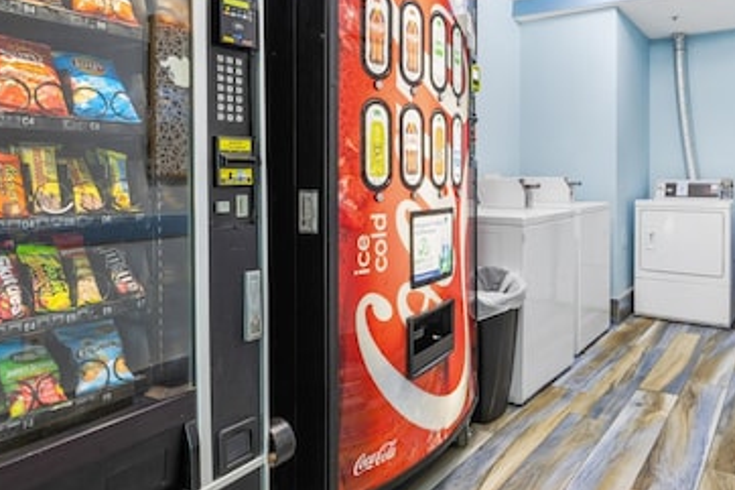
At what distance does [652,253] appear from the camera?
400cm

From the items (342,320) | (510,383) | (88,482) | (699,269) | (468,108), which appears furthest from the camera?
(699,269)

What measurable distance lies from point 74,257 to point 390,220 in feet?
2.73

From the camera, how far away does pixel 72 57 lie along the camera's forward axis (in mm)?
1256

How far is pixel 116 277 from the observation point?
4.30 feet

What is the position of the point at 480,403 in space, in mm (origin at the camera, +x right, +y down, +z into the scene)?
(523, 700, 2513)

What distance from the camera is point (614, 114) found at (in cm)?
384

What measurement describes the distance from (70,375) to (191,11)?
0.79 meters

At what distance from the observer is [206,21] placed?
47.4 inches

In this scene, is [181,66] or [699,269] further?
[699,269]

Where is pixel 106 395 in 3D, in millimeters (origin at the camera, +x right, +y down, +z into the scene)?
(-507, 290, 1251)

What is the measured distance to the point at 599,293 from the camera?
3.63m

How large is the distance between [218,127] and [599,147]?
135 inches

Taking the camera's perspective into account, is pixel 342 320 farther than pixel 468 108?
No

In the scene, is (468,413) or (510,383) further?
(510,383)

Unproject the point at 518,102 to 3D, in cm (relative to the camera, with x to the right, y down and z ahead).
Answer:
(126, -118, 431)

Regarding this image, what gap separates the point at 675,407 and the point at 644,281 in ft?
5.74

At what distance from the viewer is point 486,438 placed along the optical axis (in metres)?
2.42

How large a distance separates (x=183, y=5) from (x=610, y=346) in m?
3.28

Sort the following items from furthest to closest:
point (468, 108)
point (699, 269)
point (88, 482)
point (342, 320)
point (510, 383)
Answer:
point (699, 269)
point (510, 383)
point (468, 108)
point (342, 320)
point (88, 482)

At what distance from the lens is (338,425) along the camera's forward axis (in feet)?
5.47

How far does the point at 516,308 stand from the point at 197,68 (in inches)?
72.4

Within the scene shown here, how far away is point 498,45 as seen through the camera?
158 inches
